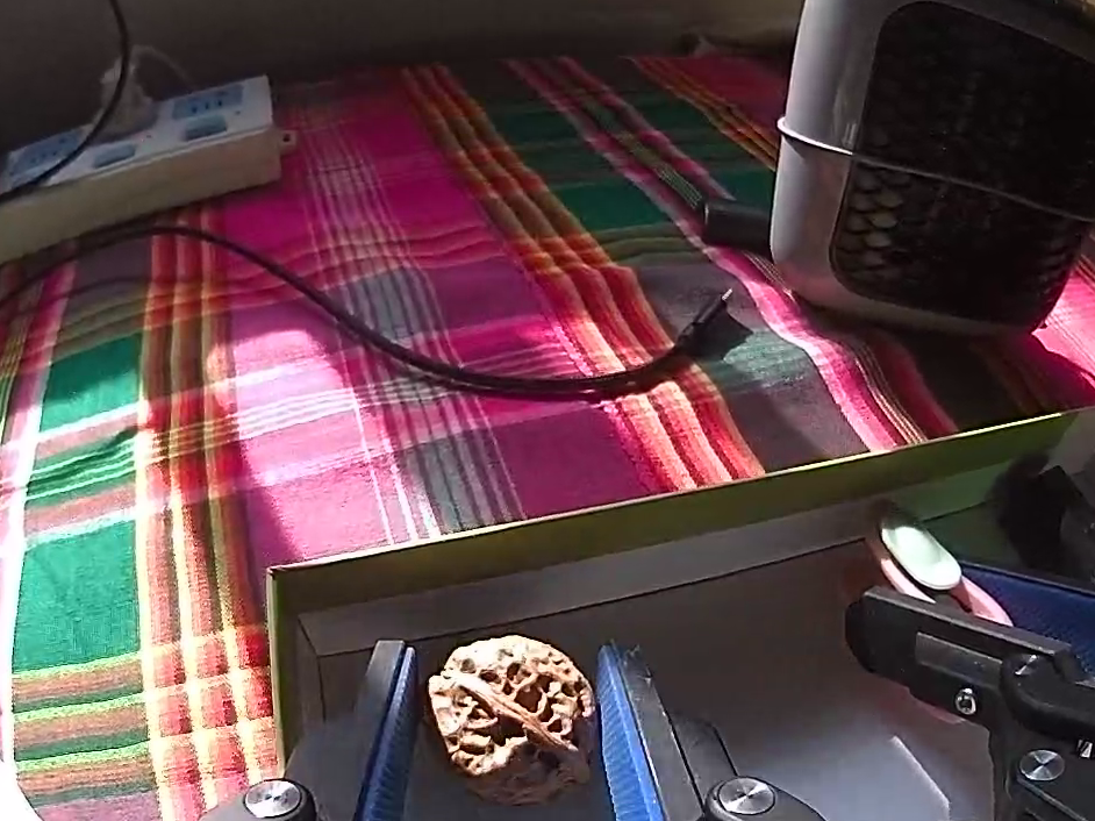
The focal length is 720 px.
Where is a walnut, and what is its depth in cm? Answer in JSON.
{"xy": [514, 713], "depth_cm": 10.4}
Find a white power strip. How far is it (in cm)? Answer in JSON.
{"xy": [204, 145], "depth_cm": 24.7}
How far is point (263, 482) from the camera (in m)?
0.17
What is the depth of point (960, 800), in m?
0.12
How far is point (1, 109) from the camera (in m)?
0.32
